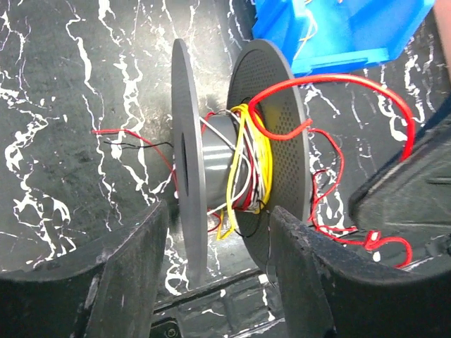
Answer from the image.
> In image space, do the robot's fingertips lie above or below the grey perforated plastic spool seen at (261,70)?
below
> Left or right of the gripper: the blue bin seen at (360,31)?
right
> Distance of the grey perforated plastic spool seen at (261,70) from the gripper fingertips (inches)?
5.7
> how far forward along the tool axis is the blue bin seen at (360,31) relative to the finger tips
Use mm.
303
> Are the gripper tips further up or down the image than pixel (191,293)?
up
